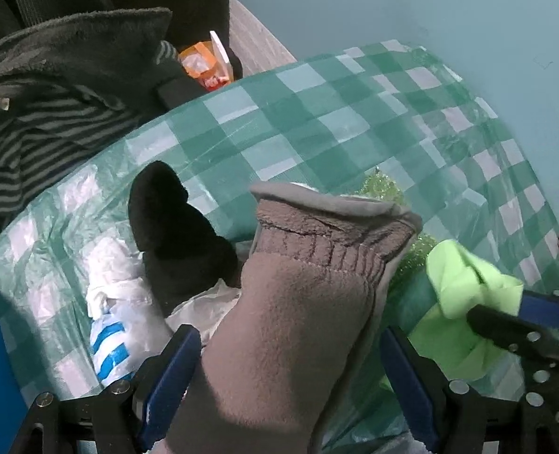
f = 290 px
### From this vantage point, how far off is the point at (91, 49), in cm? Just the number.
22.4

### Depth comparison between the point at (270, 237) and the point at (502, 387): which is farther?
point at (502, 387)

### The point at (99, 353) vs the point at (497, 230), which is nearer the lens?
point at (99, 353)

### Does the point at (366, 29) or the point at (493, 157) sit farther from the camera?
point at (366, 29)

